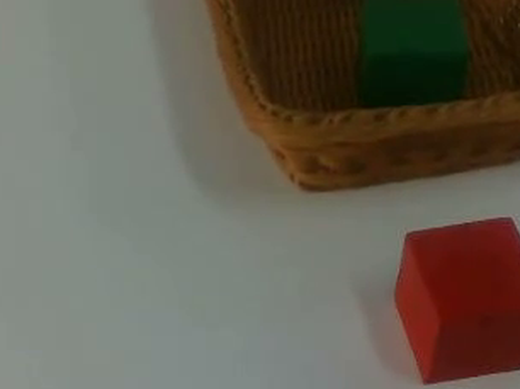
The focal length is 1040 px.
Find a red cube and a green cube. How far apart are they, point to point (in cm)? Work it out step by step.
Red cube: at (473, 299), depth ≈ 43.2 cm
Green cube: at (415, 51), depth ≈ 51.0 cm
Gap in the image plane ≈ 11.7 cm
Depth gap = 51.0 - 43.2 = 7.8 cm
Distance = sqrt(gap in the image plane^2 + depth gap^2) = sqrt(11.7^2 + 7.8^2) = 14.1 cm
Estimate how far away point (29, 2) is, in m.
0.632
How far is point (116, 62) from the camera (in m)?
0.599
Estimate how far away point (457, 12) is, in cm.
53.0
